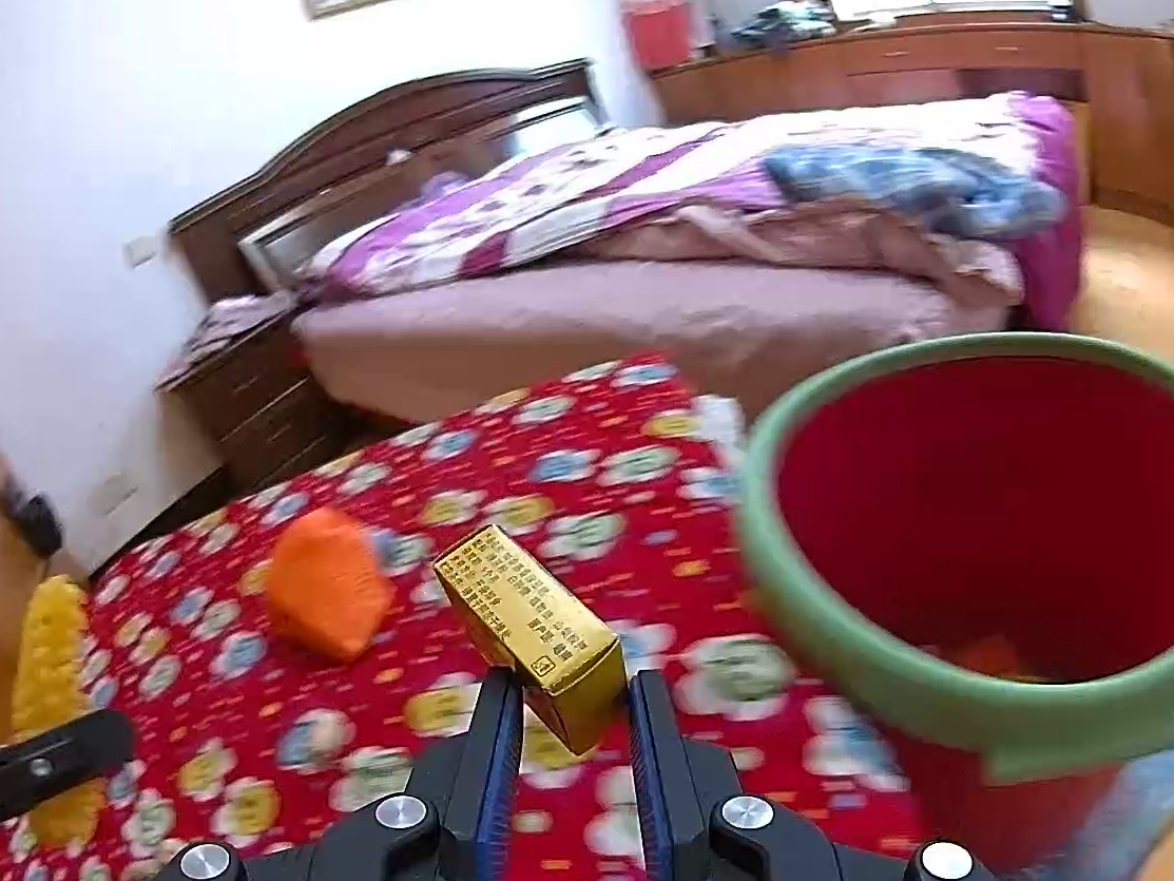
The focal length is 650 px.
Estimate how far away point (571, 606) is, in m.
0.116
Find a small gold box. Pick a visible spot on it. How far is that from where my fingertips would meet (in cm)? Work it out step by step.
Where the fingertips would meet: at (586, 699), depth: about 12.9 cm
Small gold box: at (538, 627), depth: about 11.5 cm
Forward = object depth - fingertip depth = 11.5 - 12.9 = -1.4 cm
Right of the fingertips: about -0.9 cm
Down from the fingertips: about -1.7 cm
Distance = sqrt(forward^2 + right^2 + down^2) = sqrt((-1.4)^2 + (-0.9)^2 + (-1.7)^2) = 2.4 cm
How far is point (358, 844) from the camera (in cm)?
7.1
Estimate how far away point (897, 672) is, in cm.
18.3
